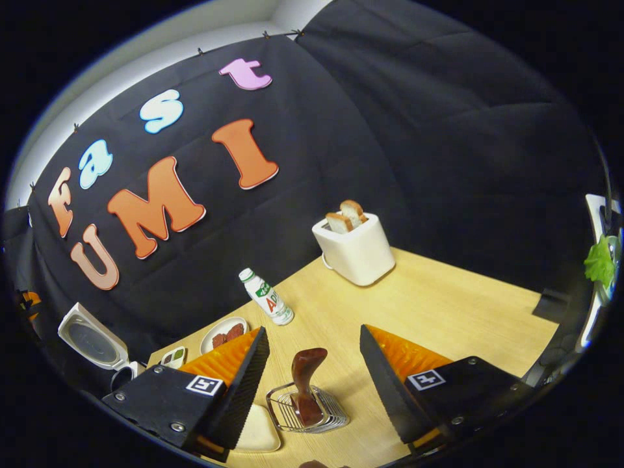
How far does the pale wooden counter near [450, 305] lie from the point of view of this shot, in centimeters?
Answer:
30.8 centimeters
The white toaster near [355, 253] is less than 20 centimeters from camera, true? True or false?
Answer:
false
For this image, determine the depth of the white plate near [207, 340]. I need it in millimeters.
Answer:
560 millimeters
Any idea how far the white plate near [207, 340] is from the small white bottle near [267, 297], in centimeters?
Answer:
34.5 centimeters
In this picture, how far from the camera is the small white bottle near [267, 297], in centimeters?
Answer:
49.2 centimeters
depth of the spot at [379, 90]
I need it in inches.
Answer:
23.1 inches
